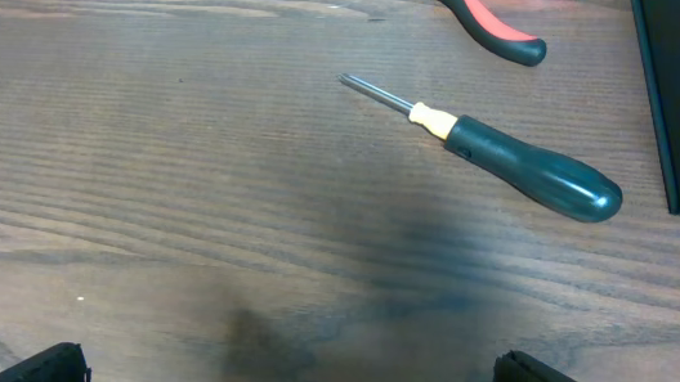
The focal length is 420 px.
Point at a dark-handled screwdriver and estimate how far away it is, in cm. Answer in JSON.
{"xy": [522, 171], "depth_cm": 18.7}
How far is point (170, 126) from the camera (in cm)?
24.5
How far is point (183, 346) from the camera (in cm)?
18.3
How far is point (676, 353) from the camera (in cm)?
15.6
